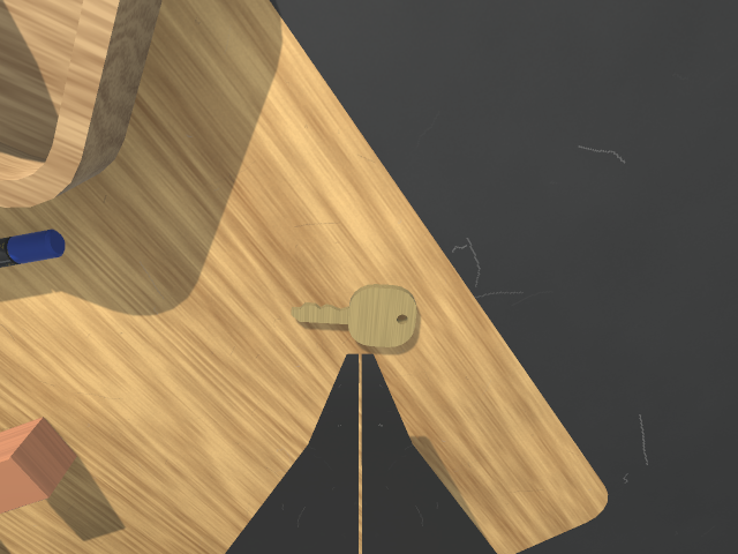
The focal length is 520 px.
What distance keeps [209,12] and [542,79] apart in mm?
98

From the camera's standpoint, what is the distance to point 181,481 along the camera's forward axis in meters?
0.222

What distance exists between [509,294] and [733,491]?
0.148m

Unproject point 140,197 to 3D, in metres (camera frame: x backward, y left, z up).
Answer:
(-0.168, 0.074, 0.026)

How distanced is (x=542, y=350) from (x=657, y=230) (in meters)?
0.058

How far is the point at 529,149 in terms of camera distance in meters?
0.162

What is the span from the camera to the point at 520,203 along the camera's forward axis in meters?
0.170

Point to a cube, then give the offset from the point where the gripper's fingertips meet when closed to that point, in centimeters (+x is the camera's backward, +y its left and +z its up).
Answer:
(31, 463), offset (-3.7, 12.4, -4.4)

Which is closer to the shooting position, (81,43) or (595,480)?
(81,43)

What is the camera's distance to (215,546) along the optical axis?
0.788 ft

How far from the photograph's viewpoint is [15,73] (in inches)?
5.85

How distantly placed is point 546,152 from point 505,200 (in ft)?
0.062

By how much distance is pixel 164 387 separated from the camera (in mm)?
201

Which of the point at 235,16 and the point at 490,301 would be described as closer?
the point at 235,16

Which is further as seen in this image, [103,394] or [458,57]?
[103,394]

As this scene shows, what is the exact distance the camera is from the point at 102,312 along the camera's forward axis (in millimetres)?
186

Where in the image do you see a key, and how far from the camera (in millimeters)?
[369, 315], 184 millimeters

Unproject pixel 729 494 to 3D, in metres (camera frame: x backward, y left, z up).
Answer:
(-0.229, -0.159, -0.096)

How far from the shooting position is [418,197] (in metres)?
0.169
